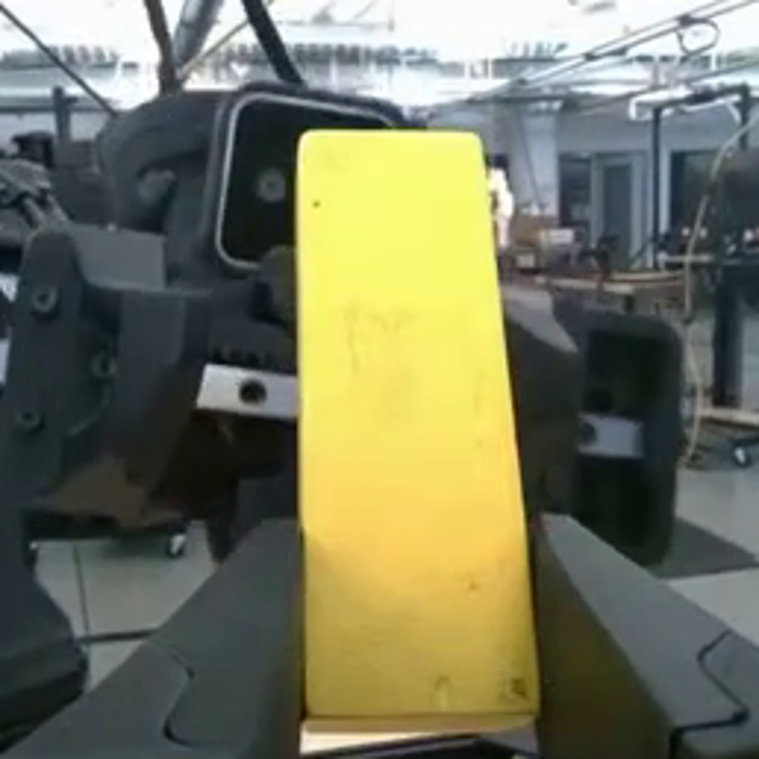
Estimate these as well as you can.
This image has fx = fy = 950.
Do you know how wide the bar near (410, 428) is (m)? 0.026
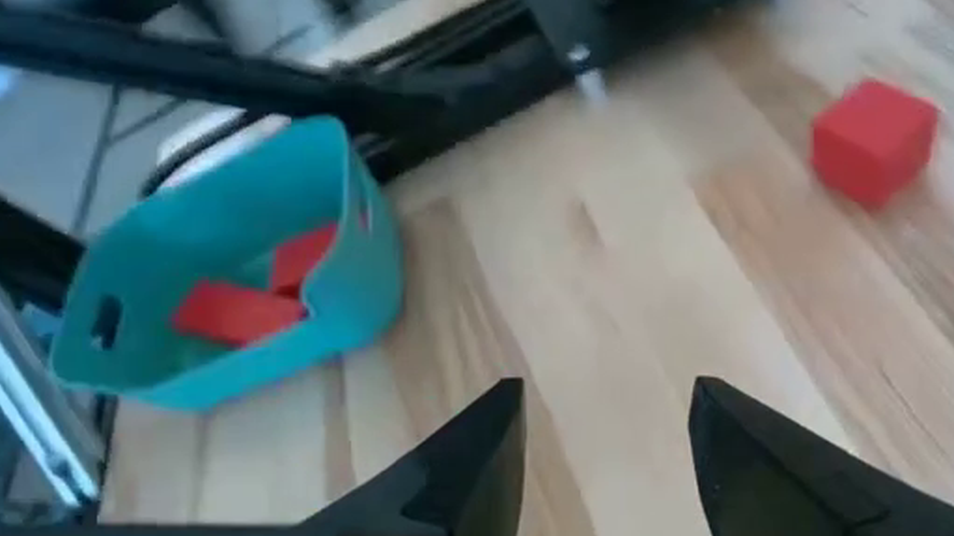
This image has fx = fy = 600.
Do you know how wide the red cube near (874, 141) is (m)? 0.045
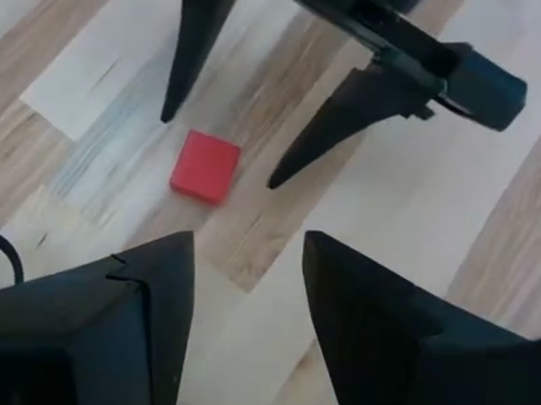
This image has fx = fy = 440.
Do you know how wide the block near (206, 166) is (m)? 0.031
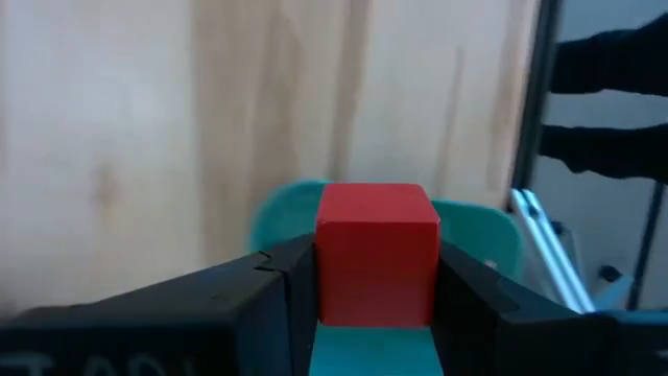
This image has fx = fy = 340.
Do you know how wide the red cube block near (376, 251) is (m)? 0.030
